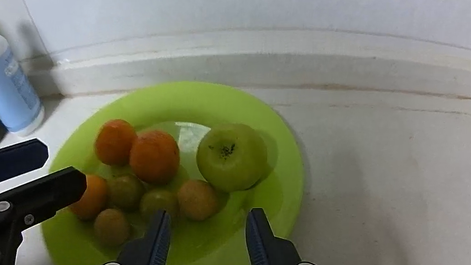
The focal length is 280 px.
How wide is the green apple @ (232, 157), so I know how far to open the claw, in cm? 5.0
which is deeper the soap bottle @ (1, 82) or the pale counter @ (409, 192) soap bottle
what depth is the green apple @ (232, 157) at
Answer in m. 0.184
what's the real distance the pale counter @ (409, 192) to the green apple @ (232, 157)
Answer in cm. 15.5
